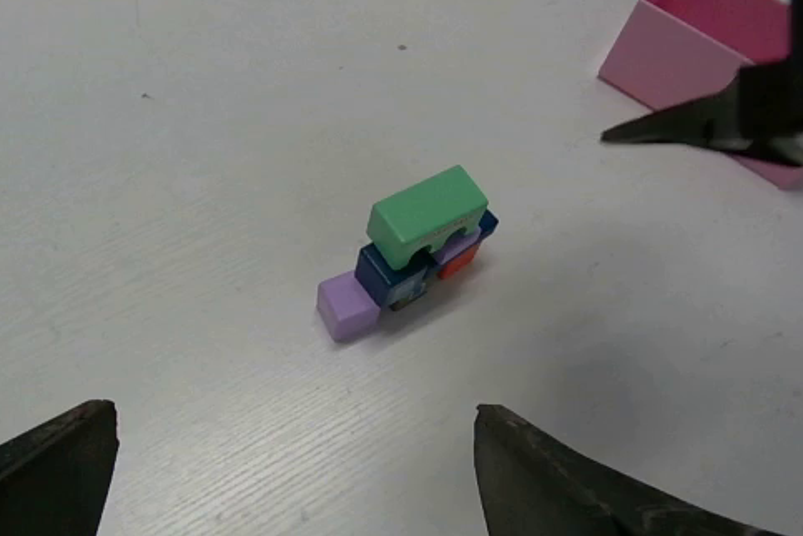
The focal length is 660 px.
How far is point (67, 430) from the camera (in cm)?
12.5
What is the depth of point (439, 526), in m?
0.374
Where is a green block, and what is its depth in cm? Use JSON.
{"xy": [444, 205], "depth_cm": 35.5}
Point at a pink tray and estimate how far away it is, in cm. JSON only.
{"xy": [677, 62], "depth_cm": 47.0}
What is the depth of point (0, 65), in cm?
49.5
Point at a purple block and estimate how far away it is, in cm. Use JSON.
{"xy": [348, 308], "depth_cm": 39.3}
